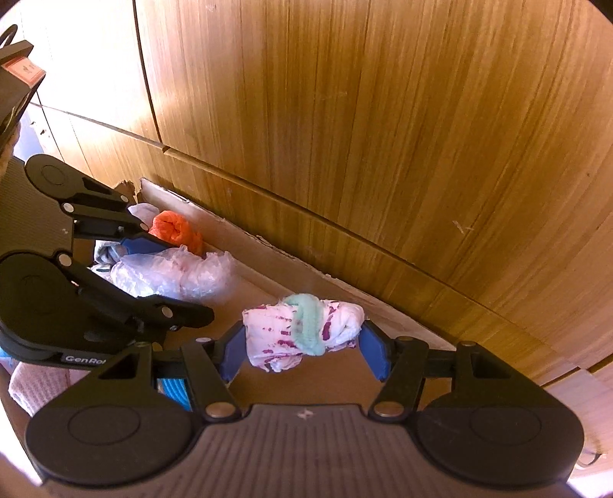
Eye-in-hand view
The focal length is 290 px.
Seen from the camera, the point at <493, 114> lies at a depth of 6.3 centimetres.
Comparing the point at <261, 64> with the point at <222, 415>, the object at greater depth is the point at <261, 64>.
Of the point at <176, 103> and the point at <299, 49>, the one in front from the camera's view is the point at <299, 49>.
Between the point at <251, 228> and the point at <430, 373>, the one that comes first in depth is the point at <430, 373>.
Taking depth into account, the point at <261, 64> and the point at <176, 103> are 7.6 centimetres apart.
